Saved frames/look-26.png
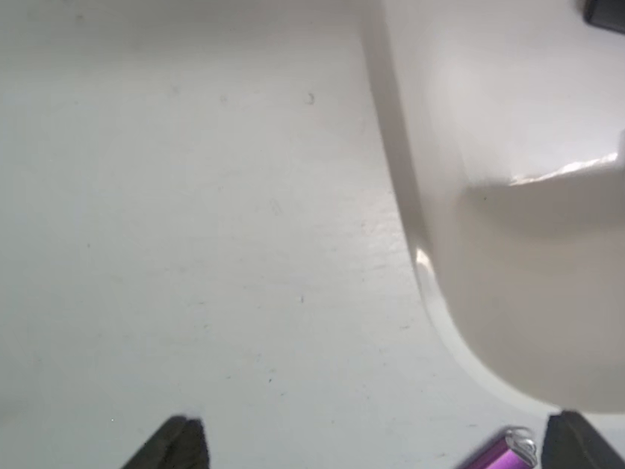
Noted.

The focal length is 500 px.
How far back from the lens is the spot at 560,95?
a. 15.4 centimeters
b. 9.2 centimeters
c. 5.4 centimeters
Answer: a. 15.4 centimeters
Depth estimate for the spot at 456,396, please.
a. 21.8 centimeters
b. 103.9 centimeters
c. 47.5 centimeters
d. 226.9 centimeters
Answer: a. 21.8 centimeters
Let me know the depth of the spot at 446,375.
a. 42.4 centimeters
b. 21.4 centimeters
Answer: b. 21.4 centimeters
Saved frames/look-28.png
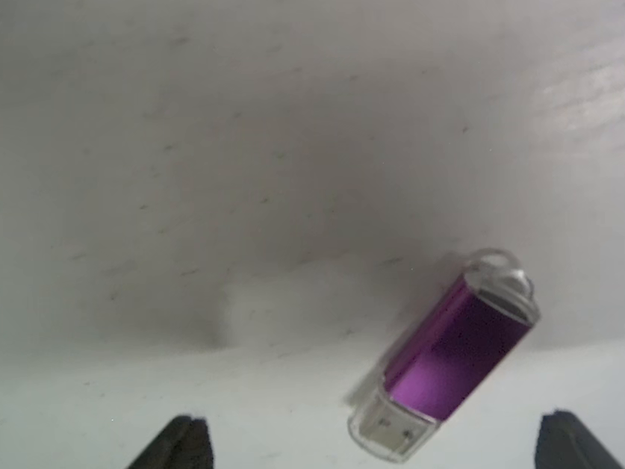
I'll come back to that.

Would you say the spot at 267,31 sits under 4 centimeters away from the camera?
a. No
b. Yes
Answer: a. No
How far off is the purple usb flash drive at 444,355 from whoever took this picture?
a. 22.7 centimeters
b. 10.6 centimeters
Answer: b. 10.6 centimeters
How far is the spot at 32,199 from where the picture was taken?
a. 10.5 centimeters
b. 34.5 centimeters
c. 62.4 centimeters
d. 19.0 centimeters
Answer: a. 10.5 centimeters
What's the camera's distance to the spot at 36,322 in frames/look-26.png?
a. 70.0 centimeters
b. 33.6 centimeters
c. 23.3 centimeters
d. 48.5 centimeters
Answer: c. 23.3 centimeters
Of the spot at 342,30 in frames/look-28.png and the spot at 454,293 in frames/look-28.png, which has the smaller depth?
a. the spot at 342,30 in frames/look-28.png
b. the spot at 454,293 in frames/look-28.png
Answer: a. the spot at 342,30 in frames/look-28.png
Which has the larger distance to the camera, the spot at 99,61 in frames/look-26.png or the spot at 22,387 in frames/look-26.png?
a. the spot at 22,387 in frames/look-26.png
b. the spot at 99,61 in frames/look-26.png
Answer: a. the spot at 22,387 in frames/look-26.png
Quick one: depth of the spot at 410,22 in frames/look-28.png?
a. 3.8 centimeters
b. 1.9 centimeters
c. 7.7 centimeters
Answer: c. 7.7 centimeters
